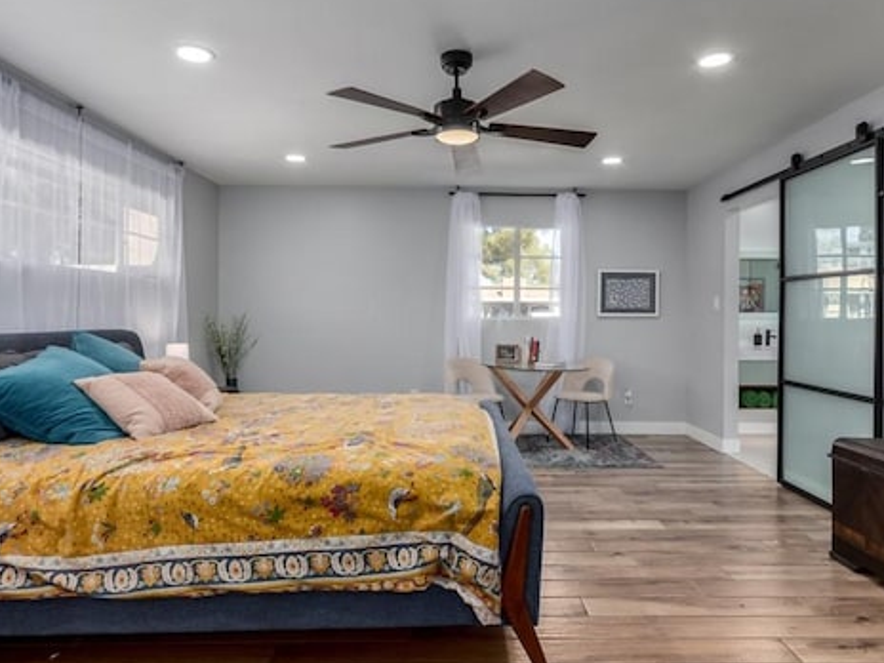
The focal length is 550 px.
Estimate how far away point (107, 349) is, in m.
2.88
